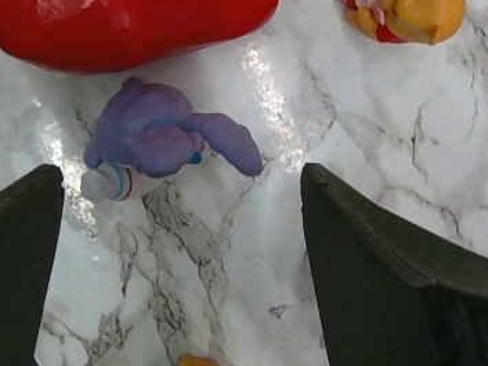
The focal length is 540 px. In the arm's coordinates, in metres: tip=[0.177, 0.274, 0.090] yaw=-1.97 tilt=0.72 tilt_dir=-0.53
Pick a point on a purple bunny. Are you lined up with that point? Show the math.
Purple bunny: at (149, 130)
Where the gripper would land, going straight down: (165, 123)
Gap right in the image ≈ -0.008 m
Gap up in the image ≈ 0.012 m
Image right, in the arm's axes = (cos(yaw), sin(yaw)) = (cos(-1.97), sin(-1.97)) = (-0.389, -0.921)
Image up, in the arm's axes = (-sin(yaw), cos(yaw)) = (0.921, -0.389)
Move = gap right × image right + gap up × image up = -0.008 × (-0.389, -0.921) + 0.012 × (0.921, -0.389) = (0.014, 0.003) m
Goal = tip + move = (0.177, 0.274) + (0.014, 0.003) = (0.191, 0.277) m
Length of the move = √(0.014² + 0.003²) = 0.014 m
Lined up (within 0.02 m)? 0.014 < 0.02, so yes
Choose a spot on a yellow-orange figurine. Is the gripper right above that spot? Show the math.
Yellow-orange figurine: at (396, 4)
Where the gripper would land, going straight down: (165, 123)
Gap right in the image ≈ 0.078 m
Gap up in the image ≈ 0.047 m
Image right, in the arm's axes = (cos(yaw), sin(yaw)) = (cos(-1.97), sin(-1.97)) = (-0.389, -0.921)
Image up, in the arm's axes = (-sin(yaw), cos(yaw)) = (0.921, -0.389)
Move = gap right × image right + gap up × image up = 0.078 × (-0.389, -0.921) + 0.047 × (0.921, -0.389) = (0.013, -0.090) m
Goal = tip + move = (0.177, 0.274) + (0.013, -0.090) = (0.190, 0.184) m
Length of the move = √(0.013² + (-0.090)²) = 0.091 m
Lined up (within 0.02 m)? 0.091 ≥ 0.02, so no
